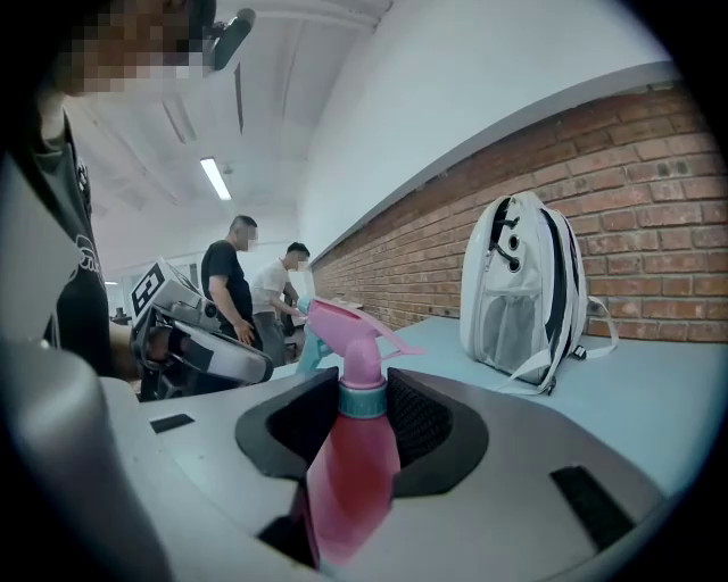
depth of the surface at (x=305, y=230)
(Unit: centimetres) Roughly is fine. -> It's 308 cm away.
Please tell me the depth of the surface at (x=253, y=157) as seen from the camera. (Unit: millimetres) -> Roughly 2005 mm.
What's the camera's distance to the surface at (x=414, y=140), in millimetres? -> Close to 610 mm.
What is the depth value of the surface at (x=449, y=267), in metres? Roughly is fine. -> Approximately 0.75 m.
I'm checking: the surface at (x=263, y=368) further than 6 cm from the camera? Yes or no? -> Yes.
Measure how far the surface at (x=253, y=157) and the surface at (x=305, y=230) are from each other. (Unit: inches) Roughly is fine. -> Somewhere around 61 in.
